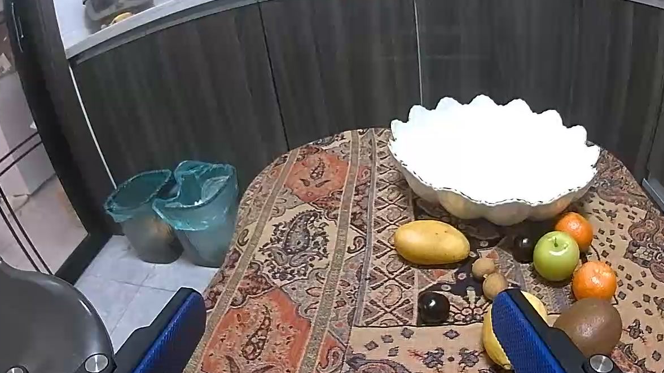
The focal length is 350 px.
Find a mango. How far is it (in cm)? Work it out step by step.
Location: (423, 242)
Edge pixels: (431, 220), (431, 264)
Span in the image = 264 - 220 = 44 px
True span: about 4.5 cm
Distance from the camera = focal length * true span / span in the image = 350 * 4.5 / 44 = 35.8 cm
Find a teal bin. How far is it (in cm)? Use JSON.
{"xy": [200, 212], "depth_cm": 96.5}
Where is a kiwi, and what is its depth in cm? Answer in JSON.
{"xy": [592, 321], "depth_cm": 20.3}
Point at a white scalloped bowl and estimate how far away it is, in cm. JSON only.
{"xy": [482, 158], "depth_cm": 49.2}
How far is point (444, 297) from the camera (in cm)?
28.7
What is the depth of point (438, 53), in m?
0.82
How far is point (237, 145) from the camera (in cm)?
106.0
